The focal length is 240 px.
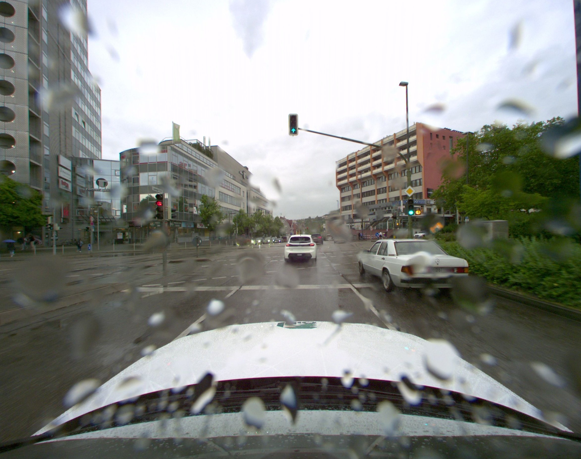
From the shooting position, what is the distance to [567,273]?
468 centimetres

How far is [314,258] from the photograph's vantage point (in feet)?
38.9

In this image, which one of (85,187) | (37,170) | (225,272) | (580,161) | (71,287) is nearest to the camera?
(71,287)

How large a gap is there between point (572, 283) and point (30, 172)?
53.2 m

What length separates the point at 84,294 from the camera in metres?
5.82

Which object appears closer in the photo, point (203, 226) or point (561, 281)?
point (561, 281)

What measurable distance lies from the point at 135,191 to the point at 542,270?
1866 inches

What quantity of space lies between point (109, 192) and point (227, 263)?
47.3m

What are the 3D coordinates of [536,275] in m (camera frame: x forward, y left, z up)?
(5.23, -5.44, -1.00)

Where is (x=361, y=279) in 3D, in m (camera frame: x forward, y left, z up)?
(7.83, -2.33, -1.62)

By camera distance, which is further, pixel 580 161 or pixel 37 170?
pixel 37 170

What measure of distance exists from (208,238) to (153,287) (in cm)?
5088

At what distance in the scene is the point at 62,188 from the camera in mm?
40607

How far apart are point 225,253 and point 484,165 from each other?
33.0 metres

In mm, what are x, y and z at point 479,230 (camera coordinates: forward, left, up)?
(8531, -6809, -34)

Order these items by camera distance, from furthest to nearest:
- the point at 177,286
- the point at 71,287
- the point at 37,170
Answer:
the point at 37,170
the point at 177,286
the point at 71,287

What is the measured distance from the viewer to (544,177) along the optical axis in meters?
23.2

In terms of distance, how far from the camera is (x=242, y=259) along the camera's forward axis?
46.4 feet

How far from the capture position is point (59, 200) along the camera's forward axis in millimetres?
40296

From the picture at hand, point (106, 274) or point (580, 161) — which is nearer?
point (106, 274)

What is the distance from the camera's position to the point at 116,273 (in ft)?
32.8

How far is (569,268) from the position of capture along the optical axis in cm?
455

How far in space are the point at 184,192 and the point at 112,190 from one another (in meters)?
15.8
